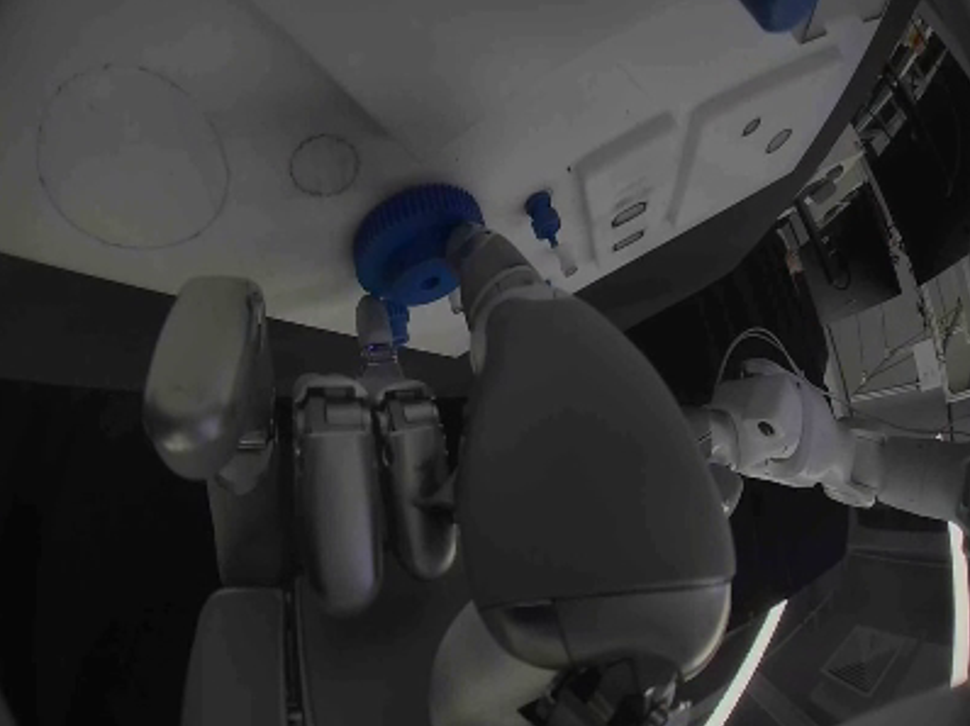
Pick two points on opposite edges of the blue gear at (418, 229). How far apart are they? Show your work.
True span ≈ 4.6 cm
Opposite edges: (392, 297), (435, 186)
Apparent span = √((435 - 392)² + (297 - 186)²) = 119 px
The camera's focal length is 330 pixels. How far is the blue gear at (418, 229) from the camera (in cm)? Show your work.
Depth = focal length · true span / apparent span = 330 · 4.6 / 119 = 12.8 cm
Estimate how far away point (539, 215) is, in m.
0.147
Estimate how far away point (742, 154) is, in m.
0.149
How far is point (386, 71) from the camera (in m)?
0.066
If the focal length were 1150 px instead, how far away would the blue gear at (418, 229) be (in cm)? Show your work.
Depth = focal length · true span / apparent span = 1150 · 4.6 / 119 = 44.5 cm
